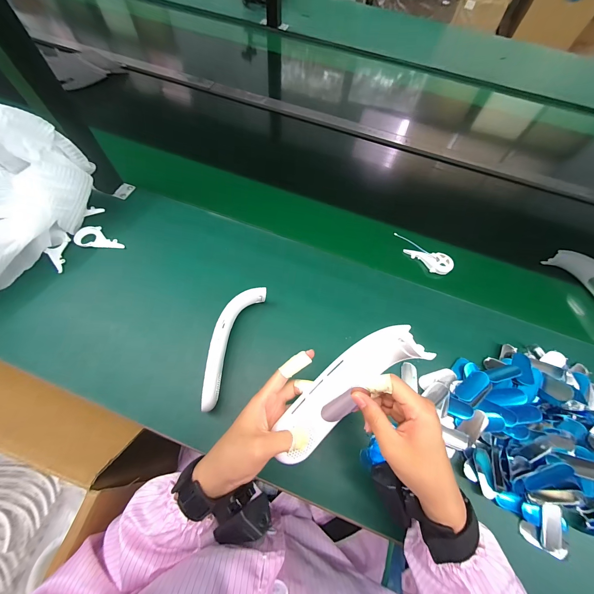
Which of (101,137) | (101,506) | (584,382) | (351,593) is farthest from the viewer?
(101,137)

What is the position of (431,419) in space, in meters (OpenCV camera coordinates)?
(0.120, 0.109, 0.233)

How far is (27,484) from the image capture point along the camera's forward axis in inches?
20.94

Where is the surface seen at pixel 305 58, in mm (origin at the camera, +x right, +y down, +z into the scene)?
(39, -1167, 1282)

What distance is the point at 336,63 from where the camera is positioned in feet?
4.167

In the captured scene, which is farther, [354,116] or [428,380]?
[354,116]

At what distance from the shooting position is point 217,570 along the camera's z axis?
22.8cm

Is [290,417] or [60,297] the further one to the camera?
[60,297]

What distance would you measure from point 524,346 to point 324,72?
152.6 cm

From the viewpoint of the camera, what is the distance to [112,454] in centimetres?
53.6

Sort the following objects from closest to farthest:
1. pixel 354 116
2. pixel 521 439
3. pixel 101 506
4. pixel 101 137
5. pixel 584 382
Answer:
pixel 101 506 < pixel 521 439 < pixel 584 382 < pixel 101 137 < pixel 354 116

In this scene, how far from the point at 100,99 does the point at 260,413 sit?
3.885 ft

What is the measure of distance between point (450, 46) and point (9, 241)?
8.798ft

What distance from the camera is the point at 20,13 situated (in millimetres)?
1501

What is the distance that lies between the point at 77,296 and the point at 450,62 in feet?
8.844

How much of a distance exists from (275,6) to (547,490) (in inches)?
53.96

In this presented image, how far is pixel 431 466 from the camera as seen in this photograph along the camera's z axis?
231 millimetres

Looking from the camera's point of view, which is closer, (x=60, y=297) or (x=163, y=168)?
(x=60, y=297)

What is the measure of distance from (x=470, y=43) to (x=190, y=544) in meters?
2.823

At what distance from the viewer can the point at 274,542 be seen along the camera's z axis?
0.920ft

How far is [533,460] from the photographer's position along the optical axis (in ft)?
1.134

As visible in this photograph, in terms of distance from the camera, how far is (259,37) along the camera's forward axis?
3.661 feet

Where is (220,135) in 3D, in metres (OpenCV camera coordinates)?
(-0.498, -1.054, 1.714)
